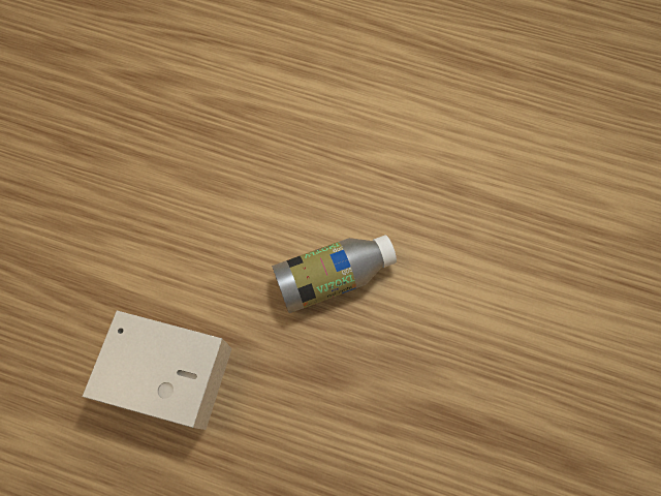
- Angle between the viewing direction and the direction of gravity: 20°
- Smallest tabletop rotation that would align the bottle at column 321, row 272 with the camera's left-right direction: 21°
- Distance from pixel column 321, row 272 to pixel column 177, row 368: 6 inches
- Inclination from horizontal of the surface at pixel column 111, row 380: 0°
